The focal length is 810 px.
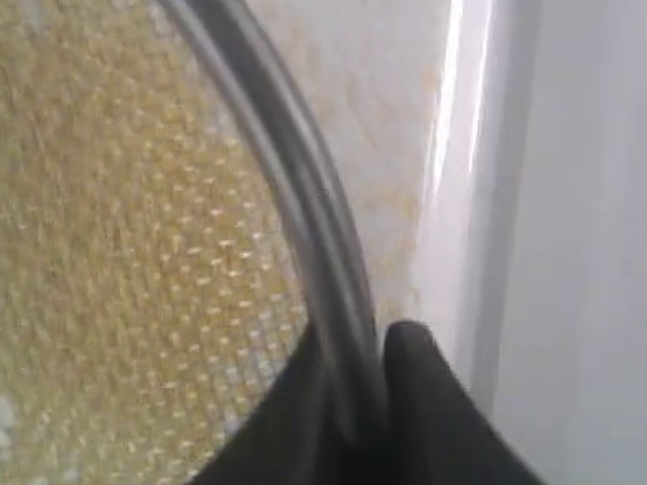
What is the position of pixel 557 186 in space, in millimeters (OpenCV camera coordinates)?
(62, -15, 212)

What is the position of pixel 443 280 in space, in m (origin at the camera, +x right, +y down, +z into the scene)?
(0.032, 0.010, 0.217)

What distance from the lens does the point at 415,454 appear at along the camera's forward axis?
0.082 m

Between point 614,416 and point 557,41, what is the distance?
10.0 cm

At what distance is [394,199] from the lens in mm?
217

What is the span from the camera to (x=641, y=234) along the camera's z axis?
0.687ft

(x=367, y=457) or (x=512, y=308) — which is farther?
(x=512, y=308)

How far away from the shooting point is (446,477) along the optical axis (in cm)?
7.8

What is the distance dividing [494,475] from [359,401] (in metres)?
0.020

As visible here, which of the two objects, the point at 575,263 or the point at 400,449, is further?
the point at 575,263

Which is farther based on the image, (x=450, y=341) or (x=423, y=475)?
(x=450, y=341)

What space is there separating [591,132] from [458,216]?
4.1cm

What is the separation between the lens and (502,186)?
0.705ft

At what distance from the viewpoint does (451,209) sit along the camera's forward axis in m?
0.213

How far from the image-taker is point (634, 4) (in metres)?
0.201

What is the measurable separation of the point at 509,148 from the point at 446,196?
21mm

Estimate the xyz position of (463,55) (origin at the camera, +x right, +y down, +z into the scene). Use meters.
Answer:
(0.037, -0.049, 0.207)

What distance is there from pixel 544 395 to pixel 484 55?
92 mm

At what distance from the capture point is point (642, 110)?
0.205 meters

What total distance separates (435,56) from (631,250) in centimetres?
7.2

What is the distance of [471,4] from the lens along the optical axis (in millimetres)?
204
